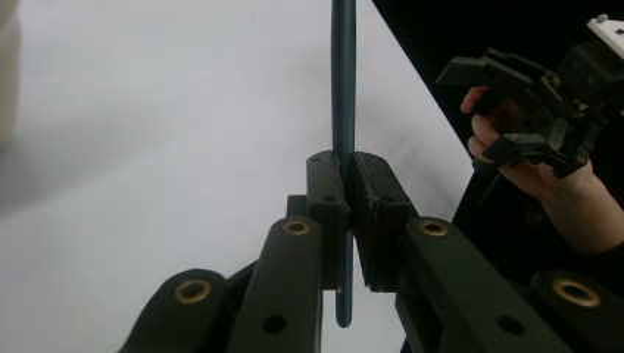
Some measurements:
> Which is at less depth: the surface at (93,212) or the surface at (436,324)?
Pretty sure it's the surface at (436,324).
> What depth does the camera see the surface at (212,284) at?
The depth is 61 mm.
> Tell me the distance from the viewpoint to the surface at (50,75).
The camera is 179 mm from the surface at (50,75).
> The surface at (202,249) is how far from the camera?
Maybe 201 mm.
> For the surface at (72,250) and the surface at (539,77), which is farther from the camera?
The surface at (539,77) sits farther back.
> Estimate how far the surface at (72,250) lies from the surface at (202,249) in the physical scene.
roughly 67 mm
